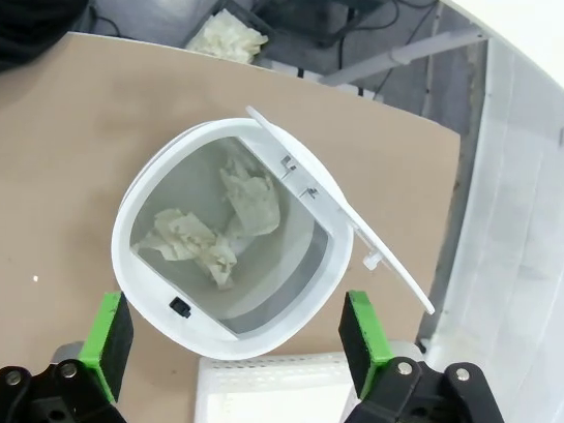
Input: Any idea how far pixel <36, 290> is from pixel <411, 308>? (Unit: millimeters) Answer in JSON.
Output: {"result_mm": 416}
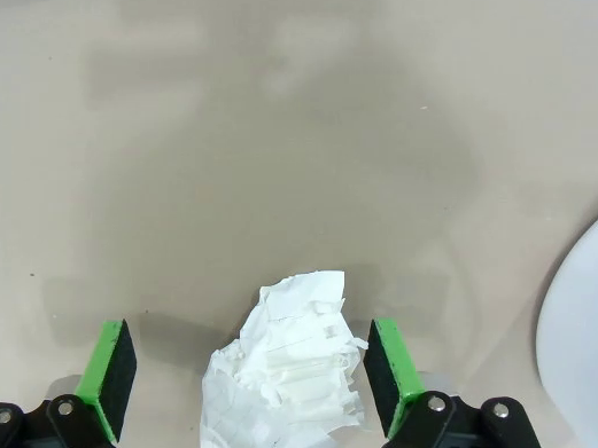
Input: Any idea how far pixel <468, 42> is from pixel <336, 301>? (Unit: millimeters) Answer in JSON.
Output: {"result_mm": 96}
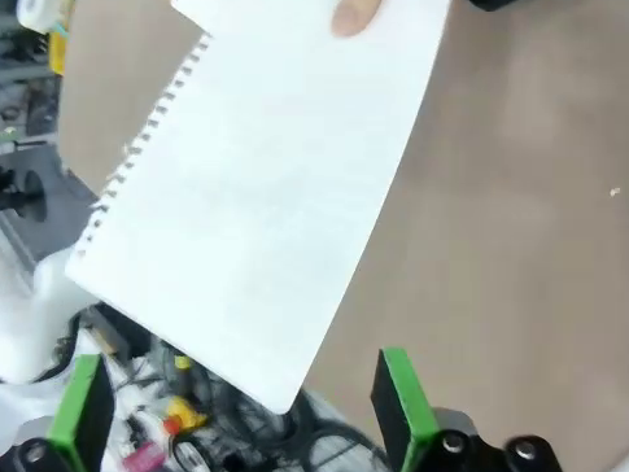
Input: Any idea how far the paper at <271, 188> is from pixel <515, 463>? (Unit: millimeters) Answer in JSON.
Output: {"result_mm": 156}
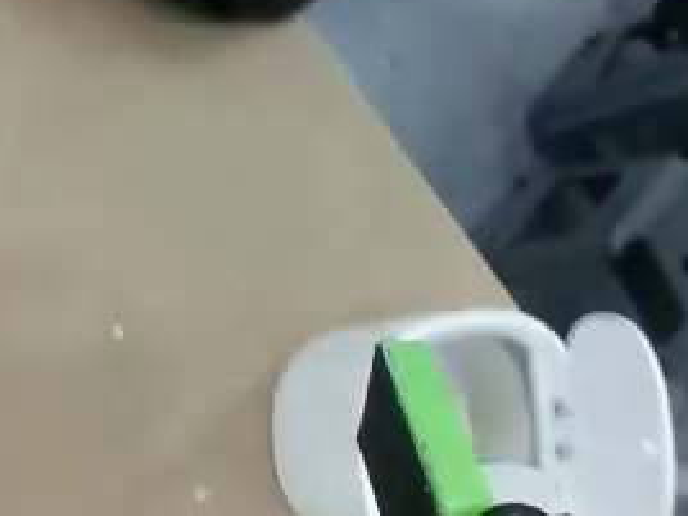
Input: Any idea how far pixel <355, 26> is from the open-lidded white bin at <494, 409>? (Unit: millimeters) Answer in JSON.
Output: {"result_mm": 1162}
